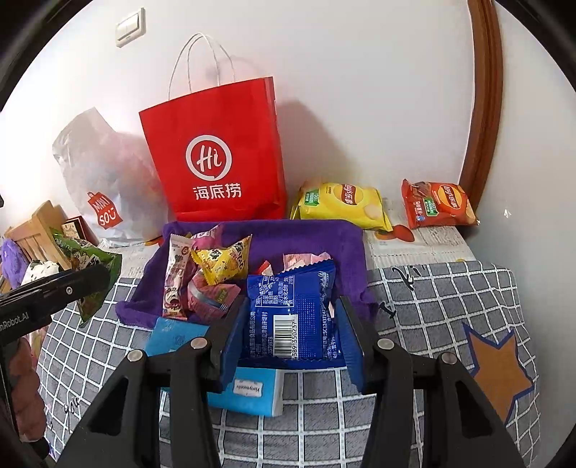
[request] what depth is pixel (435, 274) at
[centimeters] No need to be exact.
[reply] Approximately 30 centimeters
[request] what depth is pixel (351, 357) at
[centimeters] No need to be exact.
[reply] Approximately 8 centimeters
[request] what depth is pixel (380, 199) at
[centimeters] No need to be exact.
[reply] Approximately 42 centimeters
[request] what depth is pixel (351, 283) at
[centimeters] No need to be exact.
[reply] Approximately 28 centimeters
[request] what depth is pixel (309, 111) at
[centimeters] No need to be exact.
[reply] Approximately 38 centimeters
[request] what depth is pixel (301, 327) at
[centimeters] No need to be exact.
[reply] Approximately 10 centimeters
